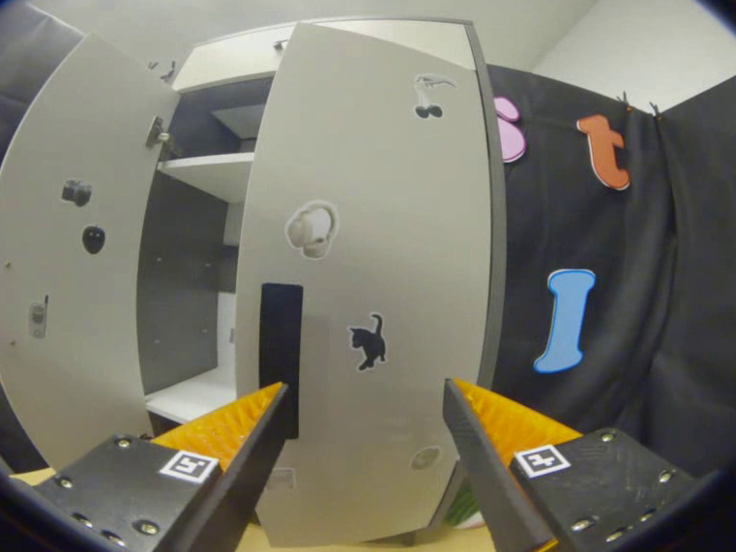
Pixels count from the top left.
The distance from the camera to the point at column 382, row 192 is 0.28 m.
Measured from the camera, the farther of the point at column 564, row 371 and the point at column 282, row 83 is the point at column 564, row 371.
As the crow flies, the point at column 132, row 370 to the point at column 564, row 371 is 0.97 m.
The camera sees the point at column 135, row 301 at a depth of 0.37 m.
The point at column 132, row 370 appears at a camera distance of 0.35 m.
